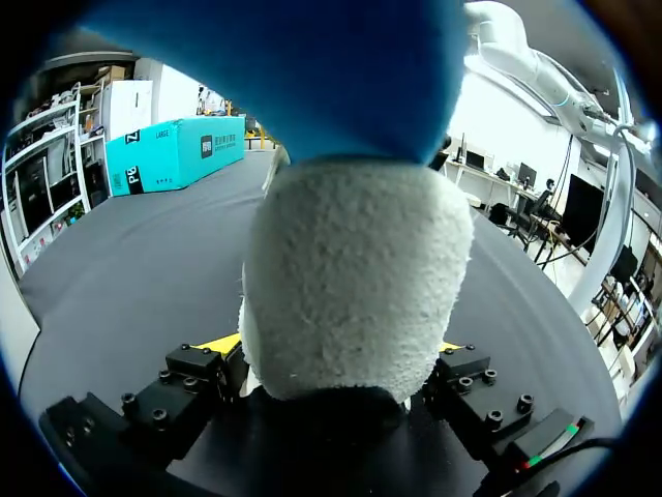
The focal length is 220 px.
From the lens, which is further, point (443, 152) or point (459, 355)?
point (443, 152)

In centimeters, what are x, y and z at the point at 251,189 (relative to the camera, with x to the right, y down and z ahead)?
(-14.4, -12.0, 37.9)

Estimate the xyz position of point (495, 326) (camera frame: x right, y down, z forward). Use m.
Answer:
(0.149, 0.065, 0.145)

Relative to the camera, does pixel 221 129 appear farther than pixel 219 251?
Yes

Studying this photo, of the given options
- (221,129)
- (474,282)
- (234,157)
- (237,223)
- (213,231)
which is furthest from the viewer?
(234,157)

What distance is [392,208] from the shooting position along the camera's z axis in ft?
0.143

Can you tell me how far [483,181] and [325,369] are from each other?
407.0 cm

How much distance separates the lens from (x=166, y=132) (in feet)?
0.977

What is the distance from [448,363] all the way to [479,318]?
0.133 meters

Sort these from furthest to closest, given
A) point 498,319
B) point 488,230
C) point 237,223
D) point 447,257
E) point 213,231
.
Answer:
point 488,230 > point 237,223 > point 213,231 > point 498,319 > point 447,257

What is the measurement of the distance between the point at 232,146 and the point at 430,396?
0.734m

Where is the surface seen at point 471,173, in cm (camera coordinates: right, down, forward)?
(226.4, -128.3, 277.6)

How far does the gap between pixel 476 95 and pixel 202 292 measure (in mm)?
4188

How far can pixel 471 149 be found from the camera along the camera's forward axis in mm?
2687

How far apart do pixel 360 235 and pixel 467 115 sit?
396.9cm

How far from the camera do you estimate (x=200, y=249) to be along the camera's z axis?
20.5 centimetres

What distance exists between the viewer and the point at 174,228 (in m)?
0.236

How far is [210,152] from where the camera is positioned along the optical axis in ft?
1.511

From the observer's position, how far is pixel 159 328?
4.57 inches

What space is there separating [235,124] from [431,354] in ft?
2.471

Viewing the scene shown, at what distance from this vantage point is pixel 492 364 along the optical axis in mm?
113

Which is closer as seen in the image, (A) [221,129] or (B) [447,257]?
(B) [447,257]

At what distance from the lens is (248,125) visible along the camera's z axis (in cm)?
237.7
